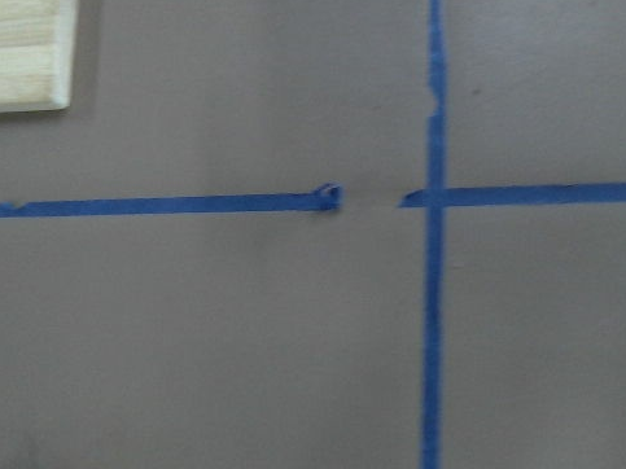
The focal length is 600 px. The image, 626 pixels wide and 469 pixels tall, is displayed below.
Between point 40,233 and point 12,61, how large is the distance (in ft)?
0.36

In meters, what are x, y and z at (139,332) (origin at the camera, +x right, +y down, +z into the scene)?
(-0.105, 0.059, 0.365)

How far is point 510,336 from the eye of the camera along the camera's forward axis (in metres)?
0.32

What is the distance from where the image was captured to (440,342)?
32.6 centimetres

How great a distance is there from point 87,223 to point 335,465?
0.21 metres

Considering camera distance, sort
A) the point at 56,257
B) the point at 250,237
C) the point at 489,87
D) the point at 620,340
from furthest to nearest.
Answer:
the point at 56,257 > the point at 250,237 > the point at 489,87 > the point at 620,340

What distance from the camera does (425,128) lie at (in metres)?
0.34

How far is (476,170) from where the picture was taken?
0.33 m

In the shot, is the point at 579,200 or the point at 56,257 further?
the point at 56,257

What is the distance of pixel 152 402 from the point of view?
1.180 ft

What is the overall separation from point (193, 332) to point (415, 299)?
0.13 metres

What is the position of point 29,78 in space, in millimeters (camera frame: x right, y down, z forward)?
(-178, -98, 383)

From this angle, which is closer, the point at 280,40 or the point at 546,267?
the point at 546,267

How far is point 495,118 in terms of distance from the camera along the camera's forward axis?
0.33 meters

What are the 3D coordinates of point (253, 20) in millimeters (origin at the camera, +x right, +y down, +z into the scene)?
(-36, -130, 365)

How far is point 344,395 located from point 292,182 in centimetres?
12.6

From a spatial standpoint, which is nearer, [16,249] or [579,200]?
[579,200]

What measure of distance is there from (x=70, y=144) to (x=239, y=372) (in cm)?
18.1

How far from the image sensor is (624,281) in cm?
30.9

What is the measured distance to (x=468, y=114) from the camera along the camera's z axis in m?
0.33

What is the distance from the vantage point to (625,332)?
1.006 ft

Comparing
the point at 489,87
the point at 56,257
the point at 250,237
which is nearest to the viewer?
the point at 489,87

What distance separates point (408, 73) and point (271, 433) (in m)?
0.22
